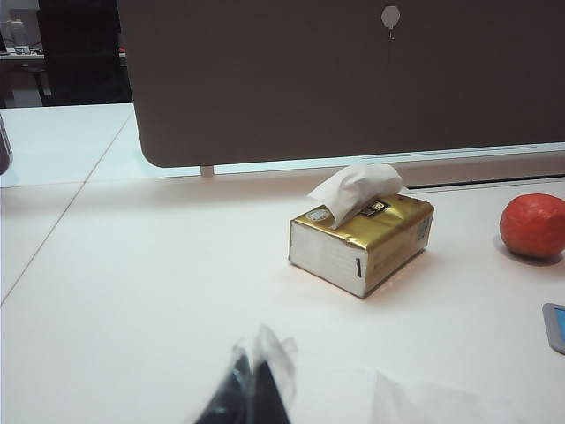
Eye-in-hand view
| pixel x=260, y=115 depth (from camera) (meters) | 0.66 |
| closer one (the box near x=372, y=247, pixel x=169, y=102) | box near x=372, y=247 |
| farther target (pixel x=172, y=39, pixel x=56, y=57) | pixel x=56, y=57 |
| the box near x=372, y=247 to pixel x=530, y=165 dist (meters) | 0.55 |
